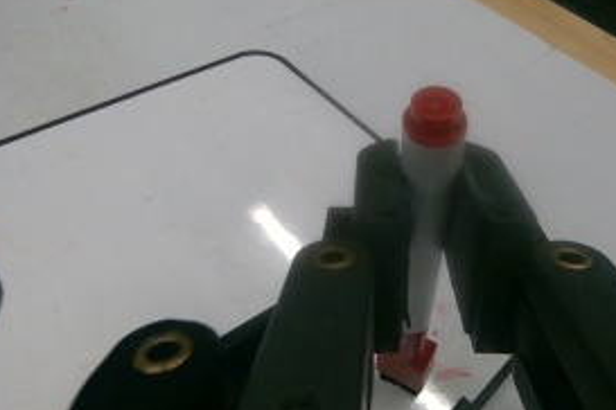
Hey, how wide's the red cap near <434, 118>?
0.4 inches
